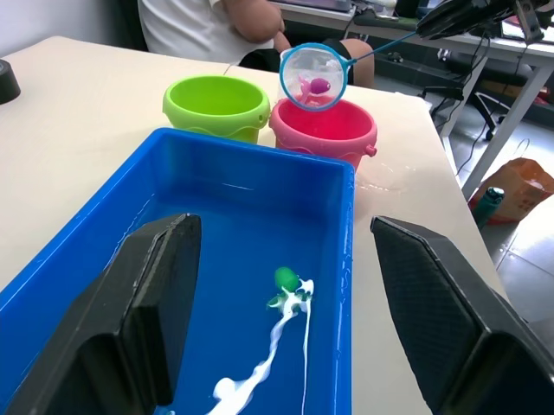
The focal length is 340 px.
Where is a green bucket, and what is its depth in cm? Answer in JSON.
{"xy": [195, 97], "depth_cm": 38.7}
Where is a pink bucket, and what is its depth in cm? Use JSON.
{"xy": [341, 131], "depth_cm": 37.8}
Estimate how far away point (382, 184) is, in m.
0.42
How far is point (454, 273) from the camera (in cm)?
6.5
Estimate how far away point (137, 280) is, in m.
0.06
